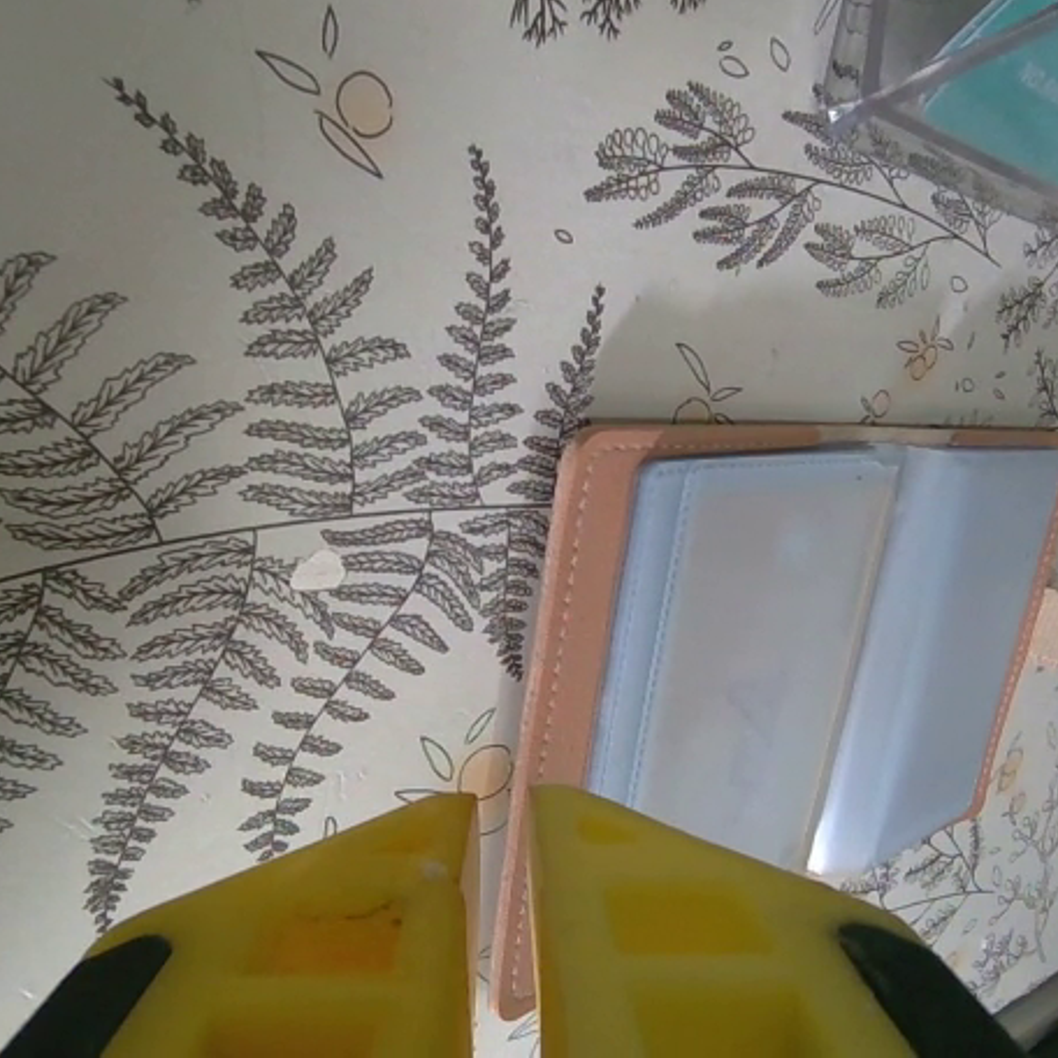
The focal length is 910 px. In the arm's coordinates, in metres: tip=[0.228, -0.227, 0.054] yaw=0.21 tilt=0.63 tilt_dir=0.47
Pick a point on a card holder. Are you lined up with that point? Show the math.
Card holder: pixel (806, 639)
Spot straight below the gripper: (335, 682)
Offset right in the picture ≈ 0.088 m
Offset up in the picture ≈ -0.014 m (as if seen from straight overhead; perspective puts the point's pixel above the landing spot)
Picture right, in the arm's axes = (cos(yaw), sin(yaw)) = (cos(0.21), sin(0.21)) = (0.978, 0.208)
Picture up, in the arm's axes = (-sin(yaw), cos(yaw)) = (-0.208, 0.978)
Move = offset right × picture right + offset up × picture up = 0.088 × (0.978, 0.208) + (-0.014) × (-0.208, 0.978) = (0.089, 0.005) m
Goal = tip + move = (0.228, -0.227) + (0.089, 0.005) = (0.317, -0.222) m
Length of the move = √(0.089² + 0.005²) = 0.089 m
Lined up (within 0.02 m)? 0.089 ≥ 0.02, so no
